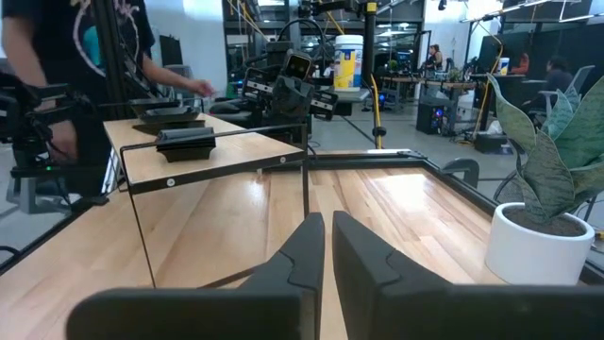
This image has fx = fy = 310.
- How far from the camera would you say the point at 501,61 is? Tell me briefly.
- The distance from the camera to the point at 501,61 is 3.67 metres.
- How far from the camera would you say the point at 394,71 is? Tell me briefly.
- The distance from the camera to the point at 394,71 is 4.83 metres.
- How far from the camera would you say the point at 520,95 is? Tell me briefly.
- The distance from the camera to the point at 520,95 is 3.56 metres.
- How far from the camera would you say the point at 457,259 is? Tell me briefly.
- The distance from the camera to the point at 457,259 is 0.42 metres.
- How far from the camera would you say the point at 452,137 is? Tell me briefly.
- The distance from the camera to the point at 452,137 is 4.53 metres.
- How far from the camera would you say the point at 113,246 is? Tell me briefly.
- The distance from the camera to the point at 113,246 is 0.44 metres.
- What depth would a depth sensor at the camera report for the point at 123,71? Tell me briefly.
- The point at 123,71 appears at a camera distance of 0.66 metres.
